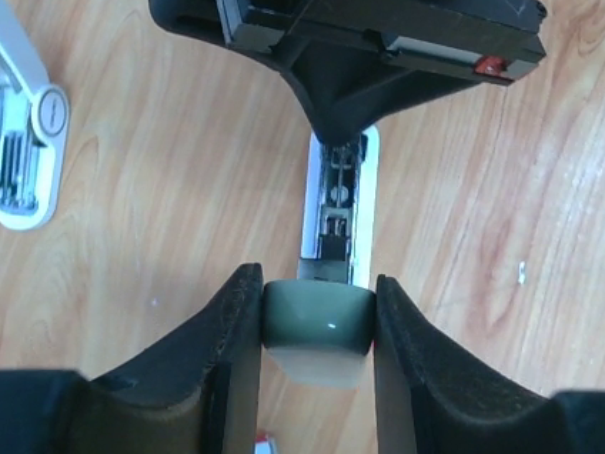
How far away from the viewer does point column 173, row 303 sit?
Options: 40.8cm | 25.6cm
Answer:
25.6cm
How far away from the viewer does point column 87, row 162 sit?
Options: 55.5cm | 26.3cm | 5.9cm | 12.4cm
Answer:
26.3cm
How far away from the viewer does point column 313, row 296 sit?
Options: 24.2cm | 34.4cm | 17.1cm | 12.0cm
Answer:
12.0cm
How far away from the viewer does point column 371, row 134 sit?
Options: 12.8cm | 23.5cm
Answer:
23.5cm
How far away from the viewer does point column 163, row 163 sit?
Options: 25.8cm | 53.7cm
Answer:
25.8cm
